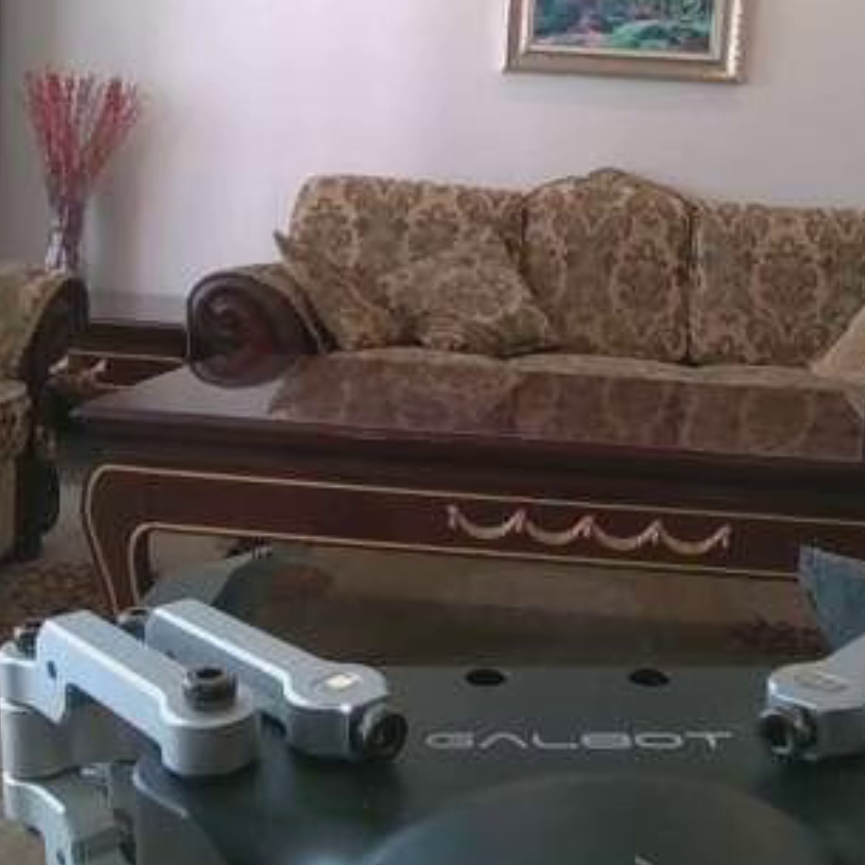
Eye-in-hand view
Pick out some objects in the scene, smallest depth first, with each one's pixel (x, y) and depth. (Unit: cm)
1. beige patterned cushion: [350, 307]; 314.1 cm
2. beige patterned cushion: [472, 296]; 334.0 cm
3. beige patterned cushion: [605, 250]; 352.9 cm
4. beige patterned cushion: [372, 228]; 355.8 cm
5. red branch decoration: [77, 120]; 380.3 cm

